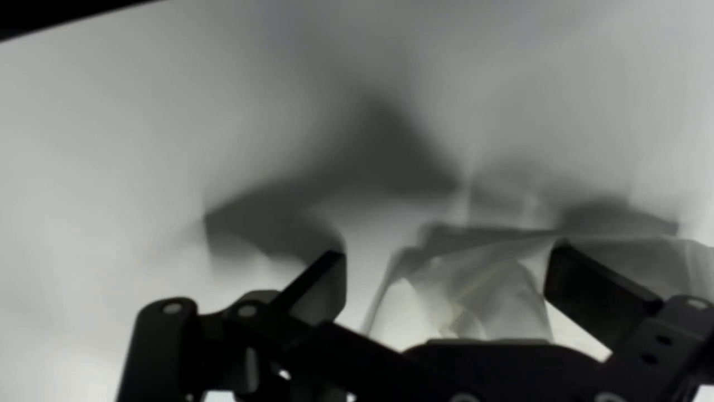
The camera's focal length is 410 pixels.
Input: Could you tell me how far apart the spot at (559, 206) and the spot at (61, 329) really are? Tell me briefly.
Output: Taking depth into account, the spot at (559, 206) and the spot at (61, 329) are 18.3cm apart.
Input: What's the camera's distance to the spot at (140, 215)? Tell me briefly.
Output: The camera is separated from the spot at (140, 215) by 13.3cm.
Input: Checking: how far is the spot at (300, 176) from my camera right now? Tell me briefly.
Output: The distance from the camera to the spot at (300, 176) is 13.3cm.
Input: So how far away from us is the spot at (12, 178) in this picture? Tell me briefly.
Output: Seen from the camera, the spot at (12, 178) lies at a depth of 12.2cm.
Input: Quick sanity check: the spot at (559, 206) more than 10cm out from the camera?
Output: Yes.
Input: Please tell me the depth of the spot at (25, 380) as seen from the camera. Tell me briefly.
Output: The range from the camera to the spot at (25, 380) is 15.4cm.
Input: The spot at (61, 329) is how far from the camera? Tell me briefly.
Output: The spot at (61, 329) has a depth from the camera of 14.7cm.
